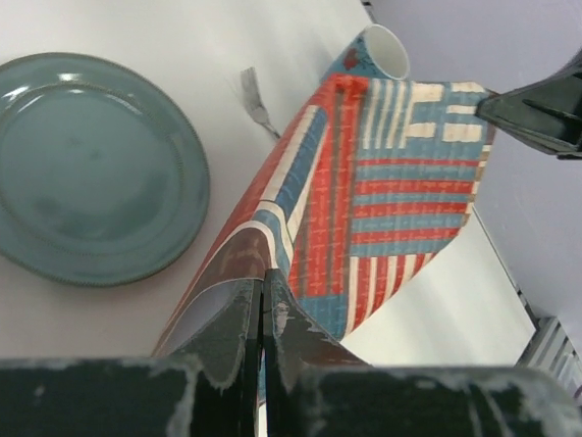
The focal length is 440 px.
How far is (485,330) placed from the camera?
0.699 m

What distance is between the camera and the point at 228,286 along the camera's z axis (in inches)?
5.12

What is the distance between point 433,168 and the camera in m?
0.372

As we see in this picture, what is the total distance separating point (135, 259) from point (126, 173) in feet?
0.284

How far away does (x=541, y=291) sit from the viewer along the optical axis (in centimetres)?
84.6

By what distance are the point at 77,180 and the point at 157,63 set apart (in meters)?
0.174

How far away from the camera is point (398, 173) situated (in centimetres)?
35.8

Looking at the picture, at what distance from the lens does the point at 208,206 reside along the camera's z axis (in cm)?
43.6

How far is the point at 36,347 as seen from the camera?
1.068ft

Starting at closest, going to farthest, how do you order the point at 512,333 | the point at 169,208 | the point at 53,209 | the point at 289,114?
the point at 53,209 → the point at 169,208 → the point at 289,114 → the point at 512,333

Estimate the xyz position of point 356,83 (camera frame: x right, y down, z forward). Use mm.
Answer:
(47, -98, 321)

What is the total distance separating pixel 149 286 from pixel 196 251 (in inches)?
2.35

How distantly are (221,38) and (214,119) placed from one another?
123mm

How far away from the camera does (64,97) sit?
0.392 m

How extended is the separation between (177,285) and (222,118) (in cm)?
20.5

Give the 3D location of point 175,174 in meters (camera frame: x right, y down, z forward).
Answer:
(-0.116, -0.045, 0.437)

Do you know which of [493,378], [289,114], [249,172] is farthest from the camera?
[289,114]

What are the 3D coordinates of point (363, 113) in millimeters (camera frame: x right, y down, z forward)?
(53, -78, 331)

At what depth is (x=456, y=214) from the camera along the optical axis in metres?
0.395

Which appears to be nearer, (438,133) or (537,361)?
(438,133)

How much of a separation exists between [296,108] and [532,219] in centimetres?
50.1

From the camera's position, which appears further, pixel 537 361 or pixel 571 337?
pixel 571 337

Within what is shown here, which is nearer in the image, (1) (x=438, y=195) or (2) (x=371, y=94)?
(2) (x=371, y=94)
